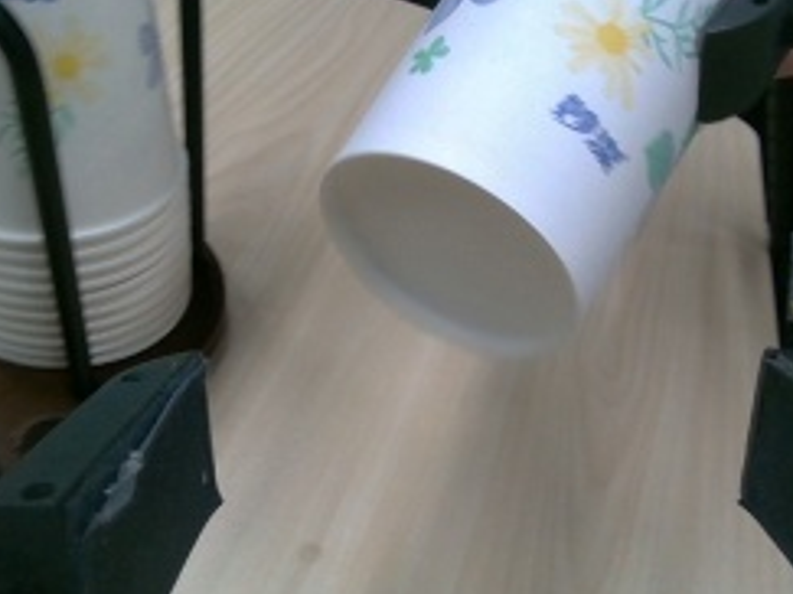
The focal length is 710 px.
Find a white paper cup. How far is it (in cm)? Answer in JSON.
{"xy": [494, 177], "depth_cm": 11.6}
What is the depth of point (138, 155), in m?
0.18
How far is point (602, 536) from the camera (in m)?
0.23
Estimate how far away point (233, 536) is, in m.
0.20
